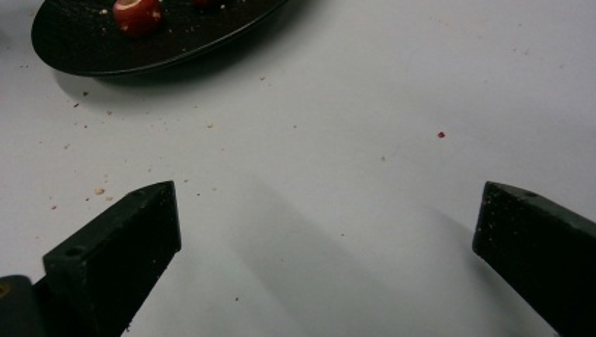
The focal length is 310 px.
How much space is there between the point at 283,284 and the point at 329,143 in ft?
0.204

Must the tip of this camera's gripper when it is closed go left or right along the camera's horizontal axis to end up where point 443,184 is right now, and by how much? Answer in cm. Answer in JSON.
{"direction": "right", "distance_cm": 4.7}

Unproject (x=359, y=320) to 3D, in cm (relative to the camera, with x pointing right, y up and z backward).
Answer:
(2.0, -4.9, -9.7)

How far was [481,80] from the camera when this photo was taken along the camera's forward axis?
13.9cm

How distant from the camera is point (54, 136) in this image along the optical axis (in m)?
0.176

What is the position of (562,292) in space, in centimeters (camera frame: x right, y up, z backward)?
(5.5, -2.6, -6.2)

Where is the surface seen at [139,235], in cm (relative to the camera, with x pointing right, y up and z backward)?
(-3.6, -1.5, -7.0)

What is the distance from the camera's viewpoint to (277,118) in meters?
0.151

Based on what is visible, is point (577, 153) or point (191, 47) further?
point (191, 47)

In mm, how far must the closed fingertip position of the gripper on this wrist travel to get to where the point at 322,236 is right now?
19

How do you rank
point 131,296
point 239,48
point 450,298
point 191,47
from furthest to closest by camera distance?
point 239,48 → point 191,47 → point 450,298 → point 131,296

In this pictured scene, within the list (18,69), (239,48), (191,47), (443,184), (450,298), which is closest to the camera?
(450,298)

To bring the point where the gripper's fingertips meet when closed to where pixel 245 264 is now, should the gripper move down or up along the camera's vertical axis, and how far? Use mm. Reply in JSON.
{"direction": "down", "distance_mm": 29}

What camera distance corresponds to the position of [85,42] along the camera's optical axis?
0.199 meters

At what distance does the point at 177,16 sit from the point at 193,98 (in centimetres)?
7.7

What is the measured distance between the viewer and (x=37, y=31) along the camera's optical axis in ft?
0.668

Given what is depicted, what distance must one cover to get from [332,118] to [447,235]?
0.230 feet

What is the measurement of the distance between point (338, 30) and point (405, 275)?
0.462 ft

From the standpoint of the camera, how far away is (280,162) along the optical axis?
136 mm

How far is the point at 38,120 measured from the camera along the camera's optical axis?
0.617 feet

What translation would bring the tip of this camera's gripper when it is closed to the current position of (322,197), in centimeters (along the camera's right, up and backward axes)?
(0.1, -0.5, -1.0)

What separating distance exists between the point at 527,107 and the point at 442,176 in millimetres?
50

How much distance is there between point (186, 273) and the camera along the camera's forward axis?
11.7 centimetres

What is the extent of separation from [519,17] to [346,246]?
150mm

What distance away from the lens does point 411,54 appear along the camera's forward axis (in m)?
0.157

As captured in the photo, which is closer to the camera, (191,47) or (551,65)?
(551,65)

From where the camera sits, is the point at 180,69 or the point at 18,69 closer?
the point at 180,69
